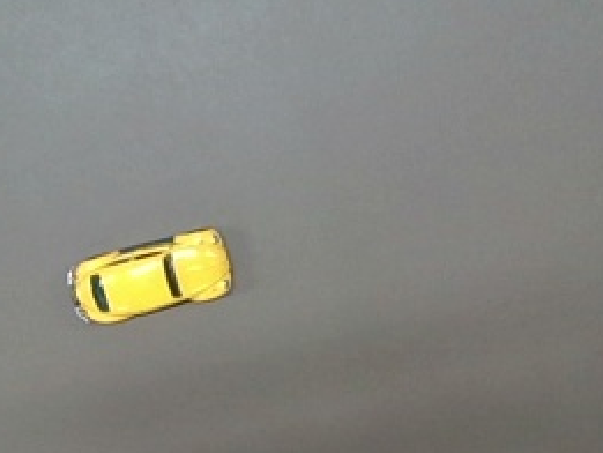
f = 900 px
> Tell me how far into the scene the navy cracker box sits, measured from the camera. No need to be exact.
This photo doesn't show any navy cracker box.
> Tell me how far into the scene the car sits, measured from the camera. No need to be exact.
23 inches
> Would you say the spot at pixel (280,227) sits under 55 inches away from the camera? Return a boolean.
True
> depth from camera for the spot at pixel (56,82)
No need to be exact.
24 inches
